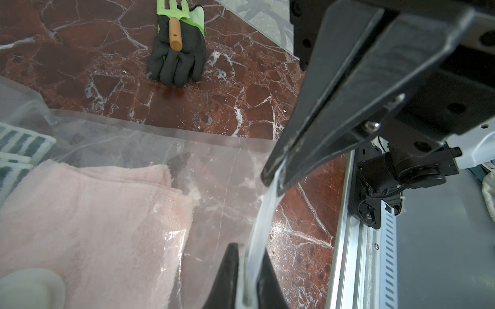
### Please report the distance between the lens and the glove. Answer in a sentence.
I'd say 33.7 centimeters.

